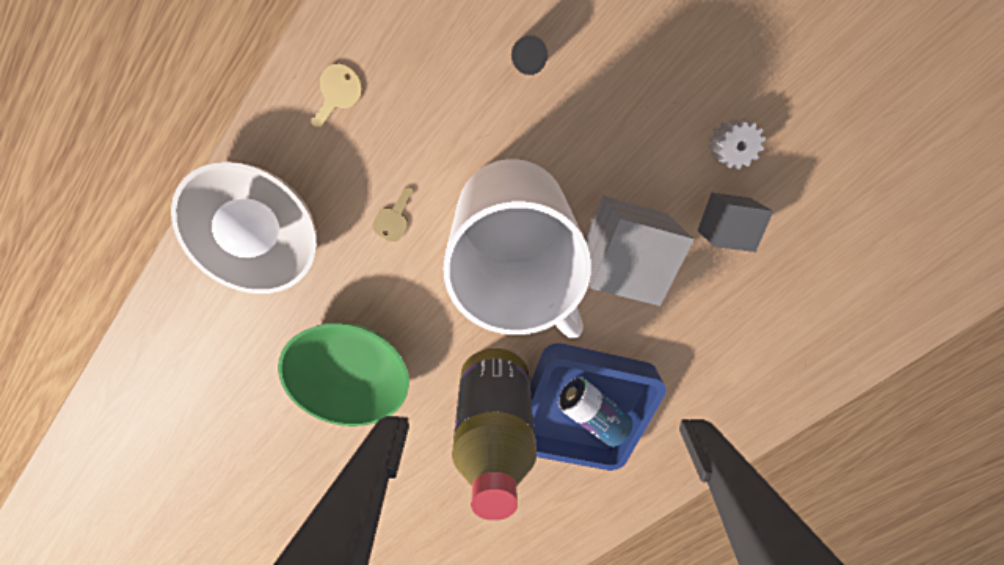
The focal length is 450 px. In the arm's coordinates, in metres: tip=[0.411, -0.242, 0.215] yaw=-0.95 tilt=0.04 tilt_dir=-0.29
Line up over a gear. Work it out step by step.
Gear: pixel (736, 143)
Spot straight below the gripper: (515, 201)
Gap right in the image ~ 0.143 m
Gap up in the image ~ 0.042 m
Image right, in the arm's axes = (cos(yaw), sin(yaw)) = (cos(-0.95), sin(-0.95)) = (0.582, -0.813)
Image up, in the arm's axes = (-sin(yaw), cos(yaw)) = (0.813, 0.582)
Move = gap right * image right + gap up * image up = 0.143 * (0.582, -0.813) + 0.042 * (0.813, 0.582) = (0.117, -0.092) m
Target = tip + move = (0.411, -0.242) + (0.117, -0.092) = (0.528, -0.334) m
Length of the move = sqrt(0.117**2 + (-0.092)**2) = 0.149 m
Already lined up (within 0.02 m)? 0.149 >= 0.02, so no
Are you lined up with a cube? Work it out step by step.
Cube: pixel (734, 222)
Spot straight below the gripper: (515, 201)
Gap right in the image ~ 0.148 m
Gap up in the image ~ -0.008 m
Image right, in the arm's axes = (cos(yaw), sin(yaw)) = (cos(-0.95), sin(-0.95)) = (0.582, -0.813)
Image up, in the arm's axes = (-sin(yaw), cos(yaw)) = (0.813, 0.582)
Move = gap right * image right + gap up * image up = 0.148 * (0.582, -0.813) + (-0.008) * (0.813, 0.582) = (0.080, -0.125) m
Target = tip + move = (0.411, -0.242) + (0.080, -0.125) = (0.491, -0.367) m
Length of the move = sqrt(0.080**2 + (-0.125)**2) = 0.148 m
Lined up (within 0.02 m)? 0.148 >= 0.02, so no
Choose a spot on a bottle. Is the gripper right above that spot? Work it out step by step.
Bottle: pixel (494, 430)
Spot straight below the gripper: (515, 201)
Gap right in the image ~ -0.016 m
Gap up in the image ~ -0.132 m
Image right, in the arm's axes = (cos(yaw), sin(yaw)) = (cos(-0.95), sin(-0.95)) = (0.582, -0.813)
Image up, in the arm's axes = (-sin(yaw), cos(yaw)) = (0.813, 0.582)
Move = gap right * image right + gap up * image up = -0.016 * (0.582, -0.813) + (-0.132) * (0.813, 0.582) = (-0.117, -0.064) m
Target = tip + move = (0.411, -0.242) + (-0.117, -0.064) = (0.294, -0.306) m
Length of the move = sqrt((-0.117)**2 + (-0.064)**2) = 0.133 m
Lined up (within 0.02 m)? 0.133 >= 0.02, so no
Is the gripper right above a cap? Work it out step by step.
Cap: pixel (529, 55)
Spot straight below the gripper: (515, 201)
Gap right in the image ~ 0.007 m
Gap up in the image ~ 0.094 m
Image right, in the arm's axes = (cos(yaw), sin(yaw)) = (cos(-0.95), sin(-0.95)) = (0.582, -0.813)
Image up, in the arm's axes = (-sin(yaw), cos(yaw)) = (0.813, 0.582)
Move = gap right * image right + gap up * image up = 0.007 * (0.582, -0.813) + 0.094 * (0.813, 0.582) = (0.080, 0.049) m
Target = tip + move = (0.411, -0.242) + (0.080, 0.049) = (0.491, -0.193) m
Length of the move = sqrt(0.080**2 + 0.049**2) = 0.094 m
Lined up (within 0.02 m)? 0.094 >= 0.02, so no
